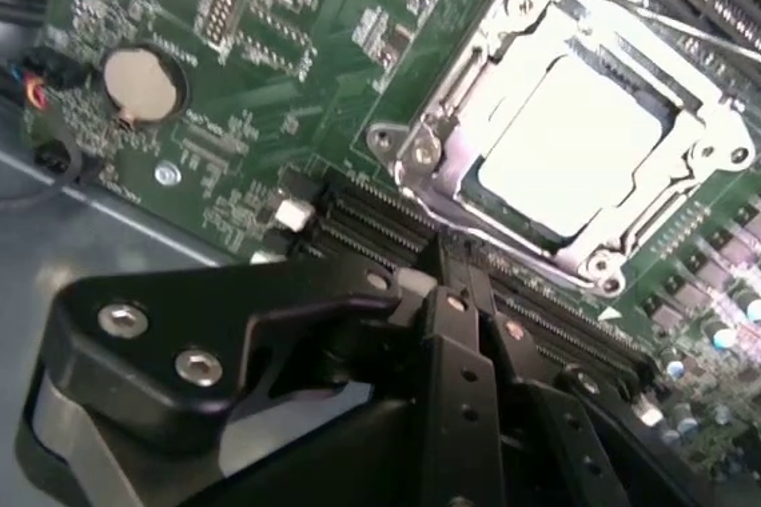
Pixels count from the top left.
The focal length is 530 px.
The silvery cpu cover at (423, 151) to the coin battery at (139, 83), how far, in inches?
3.2 in
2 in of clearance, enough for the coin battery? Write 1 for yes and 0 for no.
1
